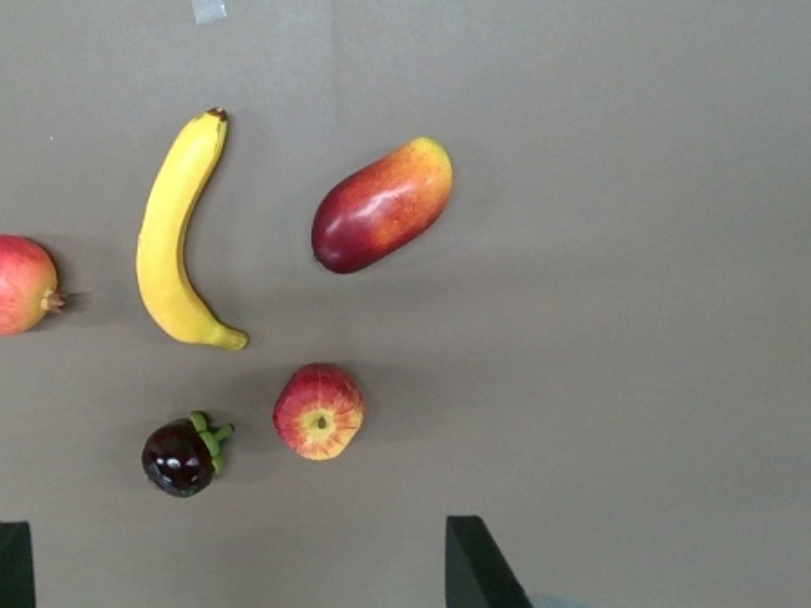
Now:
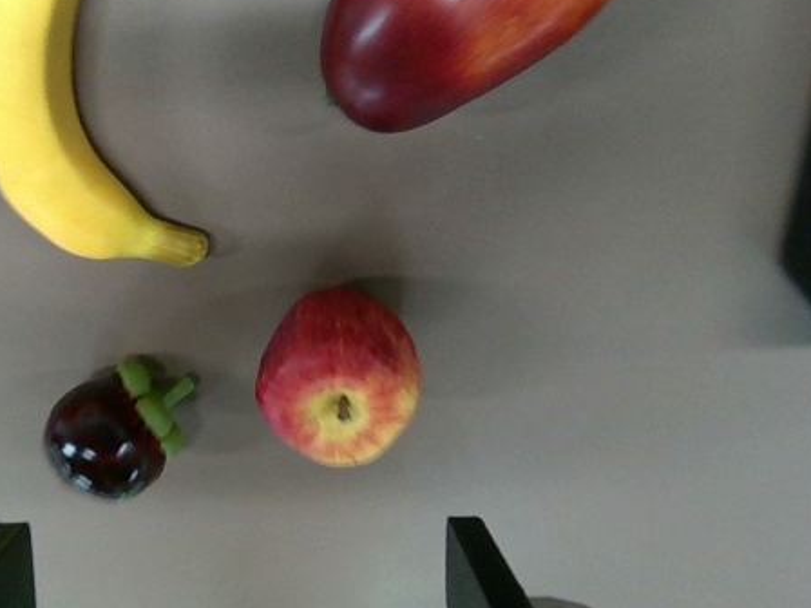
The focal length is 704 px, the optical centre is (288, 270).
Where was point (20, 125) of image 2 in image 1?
[161, 267]
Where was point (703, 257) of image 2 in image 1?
[517, 349]
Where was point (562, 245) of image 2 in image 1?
[441, 341]
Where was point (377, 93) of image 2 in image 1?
[337, 254]
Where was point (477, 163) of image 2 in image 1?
[391, 295]
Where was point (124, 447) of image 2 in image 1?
[191, 460]
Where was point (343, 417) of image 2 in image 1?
[321, 426]
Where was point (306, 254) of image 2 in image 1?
[301, 346]
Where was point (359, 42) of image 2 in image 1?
[328, 231]
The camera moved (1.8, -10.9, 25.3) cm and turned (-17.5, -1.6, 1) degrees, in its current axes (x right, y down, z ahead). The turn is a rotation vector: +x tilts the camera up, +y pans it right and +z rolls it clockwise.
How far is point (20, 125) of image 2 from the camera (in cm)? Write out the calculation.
In image 1: (161, 267)
Lens distortion: small
With the camera's turn undone = (161, 267) rotated by (17.5, 1.6, -1) degrees = (174, 47)
Shift in x = 174 - 20 = 154 px
Pixels from centre = 174 - 288 = -114 px
Depth = (focal length · move right - pixels from centre · move ahead) / shift = (704 · 1.8 - (-114) · 25.3) / 154 = (1267.2 - (-2884.2)) / 154 = 4151.4 / 154 = 27.0 cm
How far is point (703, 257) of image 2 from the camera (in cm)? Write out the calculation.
In image 1: (517, 349)
Lens distortion: small
With the camera's turn undone = (517, 349) rotated by (17.5, 1.6, -1) degrees = (542, 127)
Shift in x = 542 - 703 = -161 px
Pixels from centre = 542 - 288 = 254 px
Depth = (focal length · move right - pixels from centre · move ahead) / shift = (704 · 1.8 - 254 · 25.3) / (-161) = (1267.2 - 6426.2) / (-161) = -5159 / (-161) = 32.0 cm
